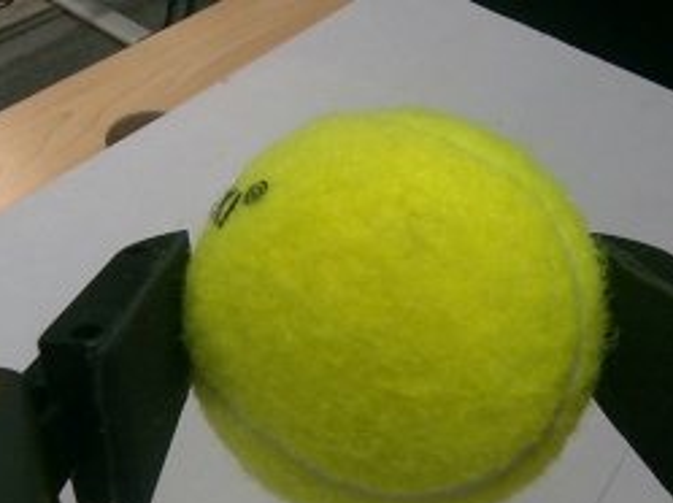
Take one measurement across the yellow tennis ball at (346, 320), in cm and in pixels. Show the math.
Physical span ≈ 6.9 cm
Edges: (185, 320), (606, 320)
Span in the image = 606 - 185 = 421 px
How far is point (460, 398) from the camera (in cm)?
8.3
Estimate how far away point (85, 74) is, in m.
0.40
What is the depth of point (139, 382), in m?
0.08
